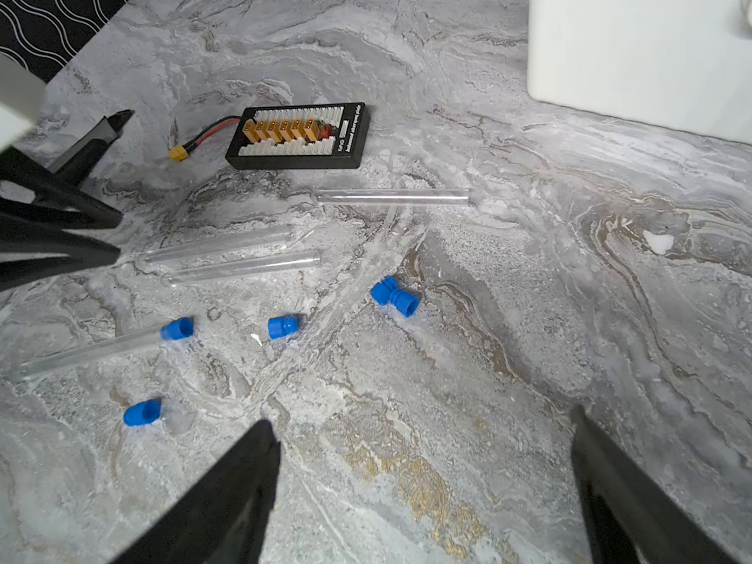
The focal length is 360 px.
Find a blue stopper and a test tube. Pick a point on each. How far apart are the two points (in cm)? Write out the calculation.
Blue stopper: at (145, 412), depth ≈ 27.6 cm
Test tube: at (267, 235), depth ≈ 34.5 cm
Offset in the image plane ≈ 14.1 cm
Depth offset = 34.5 - 27.6 = 6.9 cm
Straight-line distance = sqrt(offset in the image plane^2 + depth offset^2) = sqrt(14.1^2 + 6.9^2) = 15.7 cm
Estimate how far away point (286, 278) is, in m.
0.32
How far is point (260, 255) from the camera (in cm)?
33.7
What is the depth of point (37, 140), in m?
0.47
